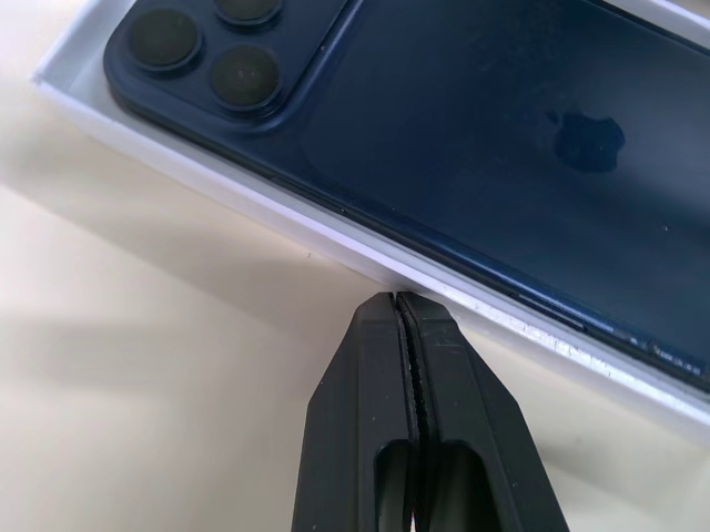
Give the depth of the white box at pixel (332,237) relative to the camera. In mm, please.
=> Looks like 91 mm.
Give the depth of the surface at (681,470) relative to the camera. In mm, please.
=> Looks like 100 mm.
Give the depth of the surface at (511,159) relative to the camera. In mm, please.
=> Looks like 93 mm.
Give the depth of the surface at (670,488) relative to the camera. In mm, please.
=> Looks like 100 mm.
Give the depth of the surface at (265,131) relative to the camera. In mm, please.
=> Looks like 89 mm.
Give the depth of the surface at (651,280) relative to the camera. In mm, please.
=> Looks like 89 mm.
